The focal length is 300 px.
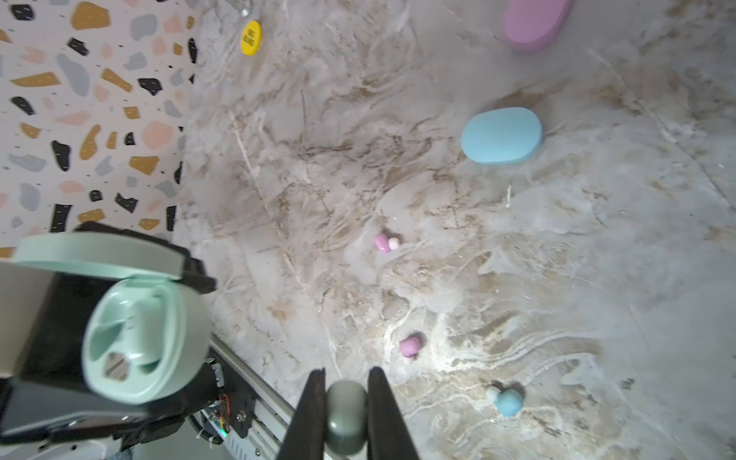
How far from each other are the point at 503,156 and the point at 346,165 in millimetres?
179

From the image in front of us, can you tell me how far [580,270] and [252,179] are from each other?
0.426m

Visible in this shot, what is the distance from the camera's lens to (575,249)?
0.802 ft

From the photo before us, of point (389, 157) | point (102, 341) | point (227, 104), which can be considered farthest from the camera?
point (227, 104)

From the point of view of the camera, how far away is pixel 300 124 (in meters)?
0.410

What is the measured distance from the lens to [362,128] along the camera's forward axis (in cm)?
35.3

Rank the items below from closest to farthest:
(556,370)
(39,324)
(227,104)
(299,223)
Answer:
(39,324), (556,370), (299,223), (227,104)

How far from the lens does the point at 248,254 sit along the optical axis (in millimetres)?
473

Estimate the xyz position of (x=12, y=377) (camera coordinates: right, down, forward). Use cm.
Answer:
(-16.9, 6.6, 13.5)

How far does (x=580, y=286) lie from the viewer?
0.243m

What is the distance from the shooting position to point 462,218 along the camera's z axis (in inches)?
11.47

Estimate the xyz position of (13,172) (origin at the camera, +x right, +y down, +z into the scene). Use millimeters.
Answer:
(-594, -89, 458)

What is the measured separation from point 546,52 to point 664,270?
173mm

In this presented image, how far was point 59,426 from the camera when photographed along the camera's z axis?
0.125 meters

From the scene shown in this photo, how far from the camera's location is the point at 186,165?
59.3 centimetres

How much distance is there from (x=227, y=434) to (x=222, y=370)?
0.094 meters

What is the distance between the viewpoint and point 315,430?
7.1cm

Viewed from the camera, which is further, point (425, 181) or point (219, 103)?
point (219, 103)

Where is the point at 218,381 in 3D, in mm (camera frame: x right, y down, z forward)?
(-244, 228, 487)

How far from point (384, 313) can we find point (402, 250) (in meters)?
0.068

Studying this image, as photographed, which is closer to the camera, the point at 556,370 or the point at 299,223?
the point at 556,370

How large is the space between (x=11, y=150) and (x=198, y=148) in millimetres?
279

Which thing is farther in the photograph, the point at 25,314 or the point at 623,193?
the point at 623,193
